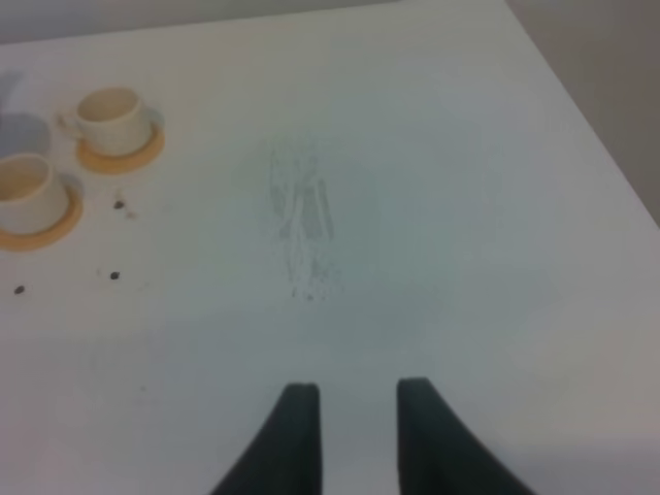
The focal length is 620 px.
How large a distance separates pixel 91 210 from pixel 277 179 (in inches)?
5.85

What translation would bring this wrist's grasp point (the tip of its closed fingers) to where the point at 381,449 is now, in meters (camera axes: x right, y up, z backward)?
(0.025, -0.082, -0.236)

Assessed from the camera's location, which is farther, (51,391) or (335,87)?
(335,87)

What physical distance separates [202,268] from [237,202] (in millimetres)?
70

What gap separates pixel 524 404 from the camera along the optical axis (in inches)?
14.58

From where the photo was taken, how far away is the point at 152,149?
0.532 metres

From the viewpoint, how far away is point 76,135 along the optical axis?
1.749 ft

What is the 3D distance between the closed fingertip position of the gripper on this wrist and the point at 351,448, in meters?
0.251

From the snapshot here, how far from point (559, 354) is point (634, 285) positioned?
8.2 cm

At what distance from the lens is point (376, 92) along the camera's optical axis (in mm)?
582

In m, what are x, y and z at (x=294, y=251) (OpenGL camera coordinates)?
(-0.025, 0.001, -0.457)

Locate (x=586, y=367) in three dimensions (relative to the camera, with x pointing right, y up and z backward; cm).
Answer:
(15.9, -7.1, -38.5)

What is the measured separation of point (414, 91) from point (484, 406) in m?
0.321

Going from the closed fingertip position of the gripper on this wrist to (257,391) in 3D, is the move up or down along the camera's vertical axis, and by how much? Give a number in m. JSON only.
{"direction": "down", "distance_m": 0.055}

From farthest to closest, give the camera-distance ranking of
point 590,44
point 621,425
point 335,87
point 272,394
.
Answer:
point 590,44 → point 335,87 → point 272,394 → point 621,425

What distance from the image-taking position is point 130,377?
39.3cm

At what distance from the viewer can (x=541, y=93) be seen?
57.1 cm

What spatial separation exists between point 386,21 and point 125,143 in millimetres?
316

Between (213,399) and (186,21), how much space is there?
49.1 centimetres

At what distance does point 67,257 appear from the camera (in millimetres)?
461

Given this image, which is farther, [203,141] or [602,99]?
[602,99]

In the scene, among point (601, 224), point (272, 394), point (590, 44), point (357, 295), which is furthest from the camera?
point (590, 44)

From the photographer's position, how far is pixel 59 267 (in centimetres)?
45.5

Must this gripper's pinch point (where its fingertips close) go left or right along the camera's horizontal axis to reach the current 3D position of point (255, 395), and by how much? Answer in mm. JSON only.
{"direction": "left", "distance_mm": 49}

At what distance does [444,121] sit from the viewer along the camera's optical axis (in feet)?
1.805

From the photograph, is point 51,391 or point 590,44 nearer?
point 51,391

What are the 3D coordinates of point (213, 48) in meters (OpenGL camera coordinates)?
(-0.117, 0.208, -0.642)
